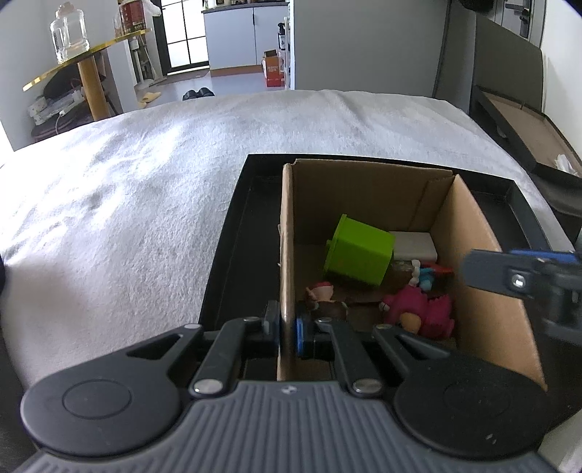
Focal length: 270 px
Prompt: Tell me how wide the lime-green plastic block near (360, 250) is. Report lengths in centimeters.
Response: 5

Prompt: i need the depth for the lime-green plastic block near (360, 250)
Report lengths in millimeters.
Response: 186

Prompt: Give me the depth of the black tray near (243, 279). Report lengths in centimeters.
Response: 22

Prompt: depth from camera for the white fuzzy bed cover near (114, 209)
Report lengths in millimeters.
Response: 303

